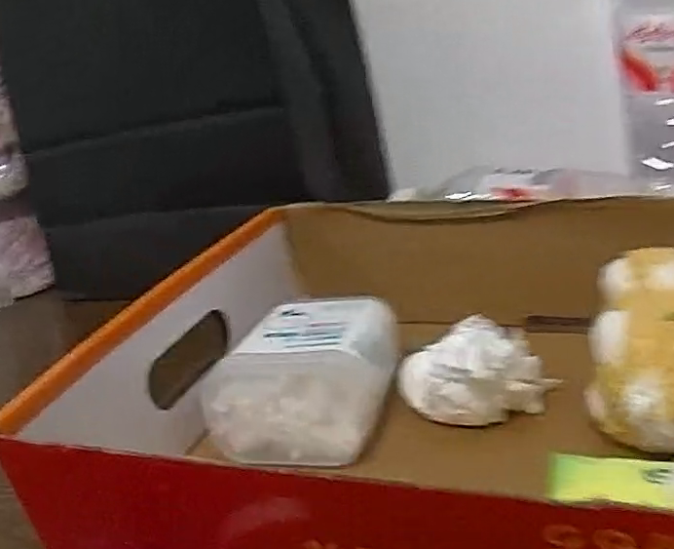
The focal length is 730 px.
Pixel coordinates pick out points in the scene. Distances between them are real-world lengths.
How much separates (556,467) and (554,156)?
0.31 metres

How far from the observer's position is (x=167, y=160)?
480mm

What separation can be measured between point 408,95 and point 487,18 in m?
0.08

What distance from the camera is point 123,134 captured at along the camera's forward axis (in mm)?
490

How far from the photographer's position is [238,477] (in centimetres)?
17.3

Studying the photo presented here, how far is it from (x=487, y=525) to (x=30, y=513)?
162 mm

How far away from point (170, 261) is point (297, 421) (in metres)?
0.26

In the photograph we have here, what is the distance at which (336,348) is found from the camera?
0.935ft

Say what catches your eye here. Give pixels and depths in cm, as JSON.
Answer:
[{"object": "box", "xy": [459, 520], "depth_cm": 15.1}]

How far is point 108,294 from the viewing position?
1.793 feet

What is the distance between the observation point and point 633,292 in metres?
0.27

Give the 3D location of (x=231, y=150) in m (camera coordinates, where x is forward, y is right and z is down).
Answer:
(0.454, -0.065, -0.080)

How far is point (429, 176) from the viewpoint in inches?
21.17

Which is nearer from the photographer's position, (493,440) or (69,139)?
(493,440)

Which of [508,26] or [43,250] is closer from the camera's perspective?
[508,26]

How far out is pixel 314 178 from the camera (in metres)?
0.45

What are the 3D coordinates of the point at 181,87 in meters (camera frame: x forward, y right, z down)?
(0.453, -0.096, -0.124)

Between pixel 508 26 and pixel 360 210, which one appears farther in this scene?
pixel 508 26
